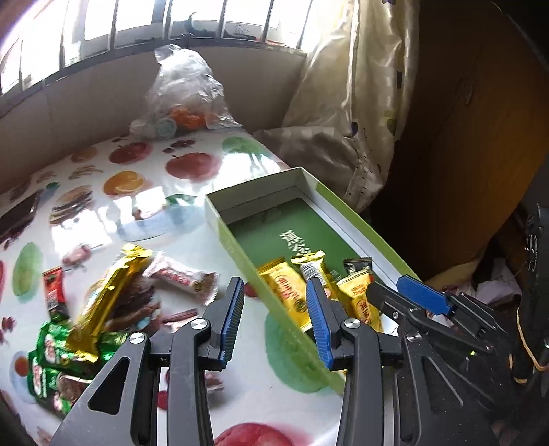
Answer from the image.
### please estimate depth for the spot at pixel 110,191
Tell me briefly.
In camera coordinates, the spot at pixel 110,191 has a depth of 24.8 centimeters.

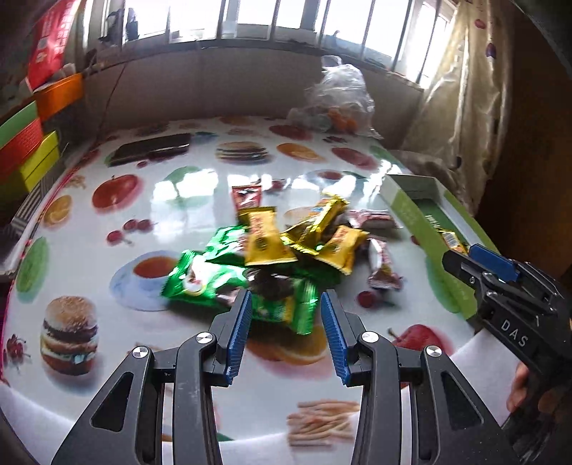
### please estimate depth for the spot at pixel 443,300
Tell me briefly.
In camera coordinates, the spot at pixel 443,300 has a depth of 20.7 centimeters.

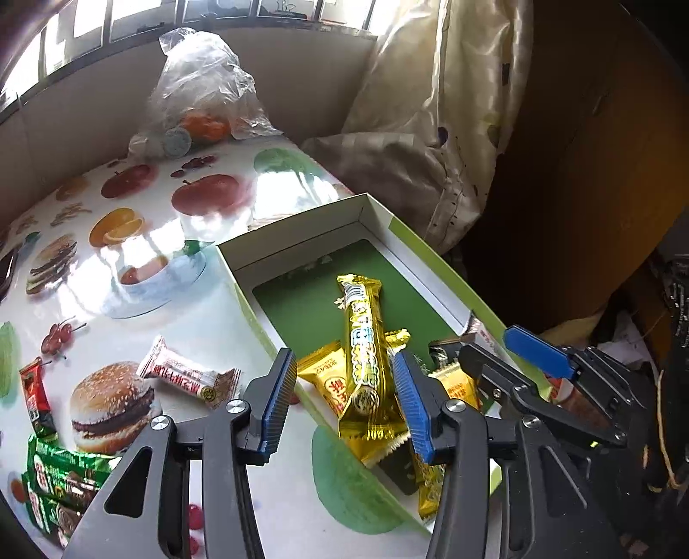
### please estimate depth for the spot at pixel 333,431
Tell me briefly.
In camera coordinates, the spot at pixel 333,431 has a depth of 12.4 centimeters.

